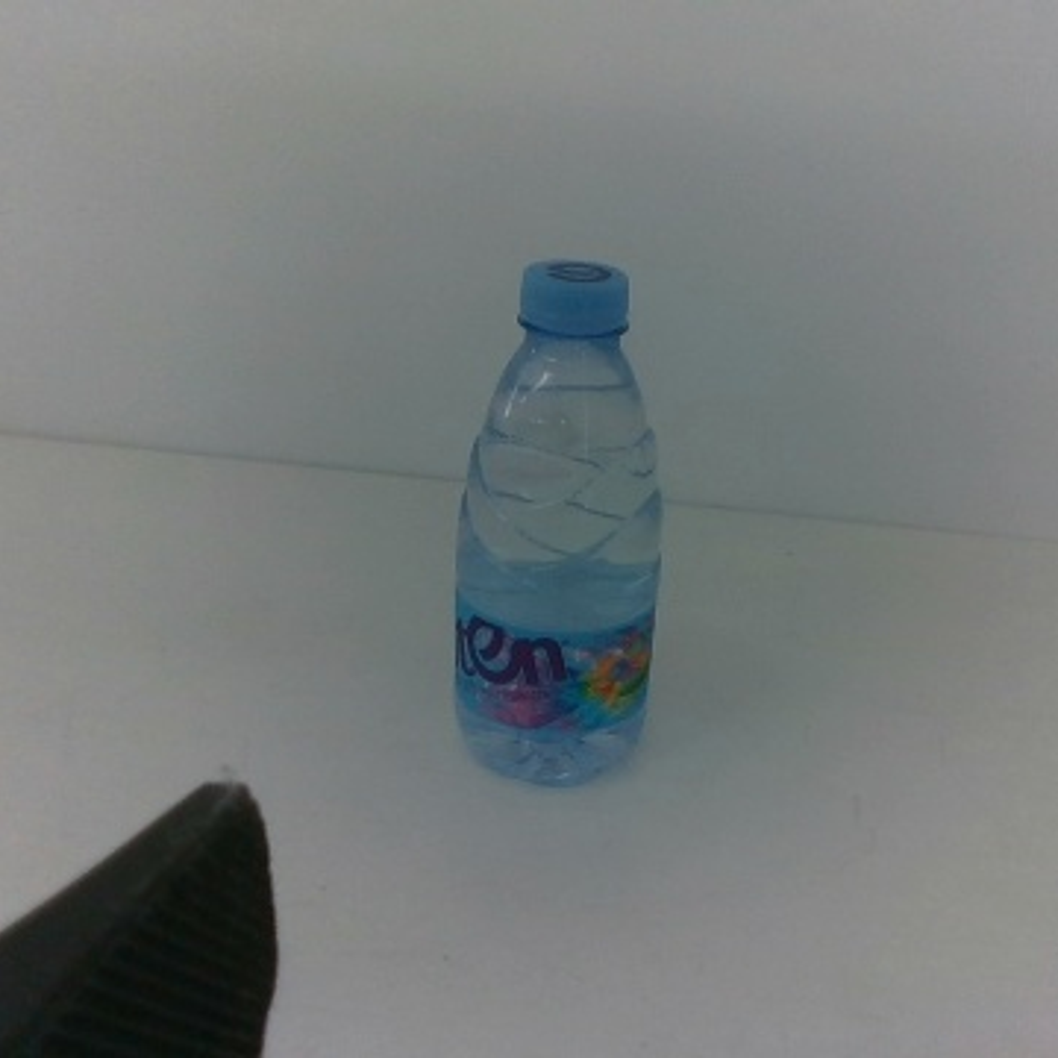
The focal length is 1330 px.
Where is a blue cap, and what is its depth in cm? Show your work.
Pixel: (571, 304)
Edge pixels: (521, 298), (627, 298)
Size in pixels = 627 - 521 = 106 px
True size ≈ 3.0 cm
Depth = focal length · true size / size in pixels = 1330 · 3.0 / 106 = 37.6 cm
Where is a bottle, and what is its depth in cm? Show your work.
Pixel: (559, 512)
Edge pixels: (558, 263), (558, 783)
Size in pixels = 783 - 263 = 520 px
True size ≈ 16.7 cm
Depth = focal length · true size / size in pixels = 1330 · 16.7 / 520 = 42.7 cm
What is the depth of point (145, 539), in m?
0.578
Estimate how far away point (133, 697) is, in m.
0.467
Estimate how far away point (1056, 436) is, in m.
0.640
